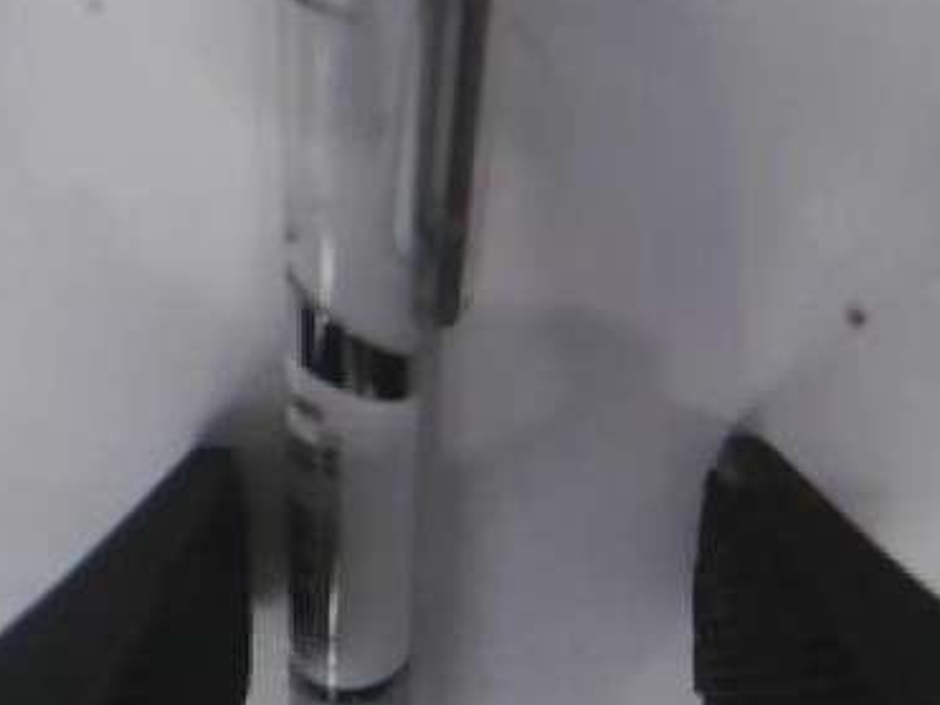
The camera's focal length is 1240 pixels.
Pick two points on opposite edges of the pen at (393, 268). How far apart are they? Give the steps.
Physical size ~ 1.6 cm
Endpoints: (285, 268), (464, 268)
Apparent size = 464 - 285 = 179 px
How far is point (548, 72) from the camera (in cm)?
10.1
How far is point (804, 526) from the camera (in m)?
0.098
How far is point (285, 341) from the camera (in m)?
0.111
